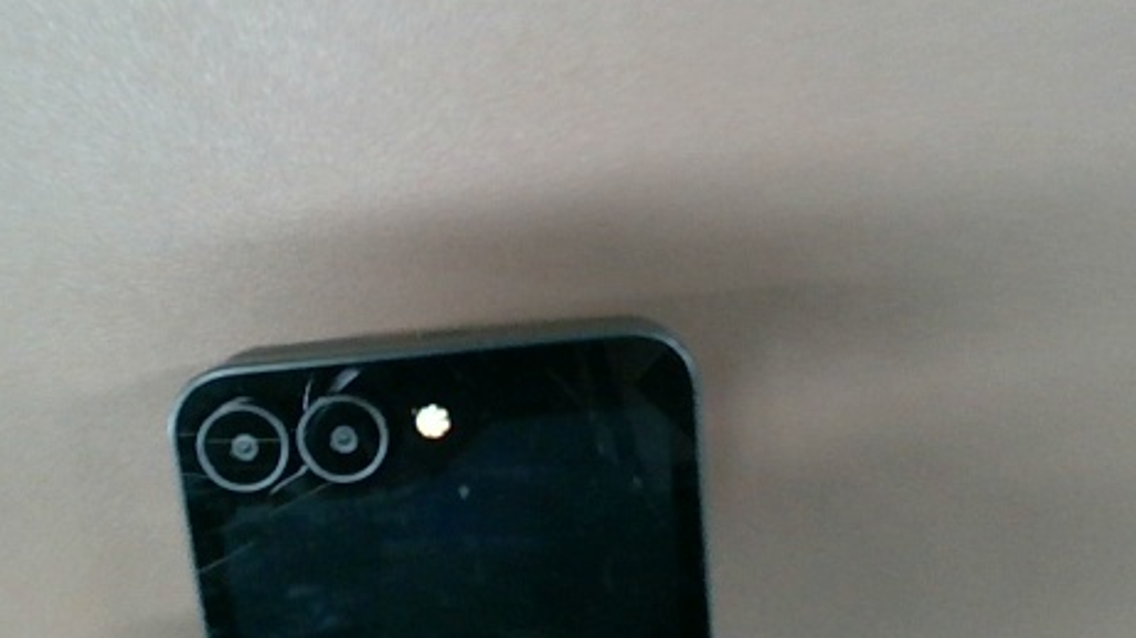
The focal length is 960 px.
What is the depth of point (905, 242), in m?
0.169
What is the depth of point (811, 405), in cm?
17.5
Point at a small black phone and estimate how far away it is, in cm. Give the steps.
Pixel: (449, 525)
Edges: (209, 633), (706, 580)
Size in the image = √((706 - 209)² + (633 - 580)²) = 500 px
Physical size ≈ 7.3 cm
Distance from the camera = focal length × physical size / size in the image = 960 × 7.3 / 500 = 14.0 cm
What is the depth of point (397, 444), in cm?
13.4
